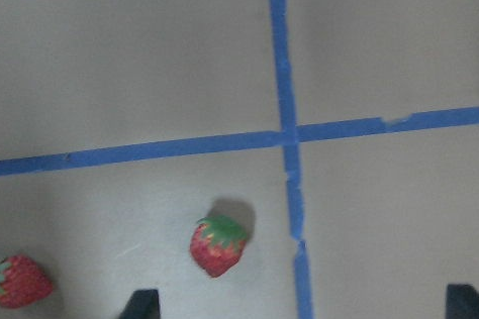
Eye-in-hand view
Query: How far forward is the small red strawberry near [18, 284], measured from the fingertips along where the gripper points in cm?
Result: I'd say 10.9 cm.
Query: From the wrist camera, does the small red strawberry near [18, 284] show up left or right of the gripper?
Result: Left, that's it.
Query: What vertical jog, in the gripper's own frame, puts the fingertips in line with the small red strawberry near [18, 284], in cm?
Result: Go 4.5 cm down.
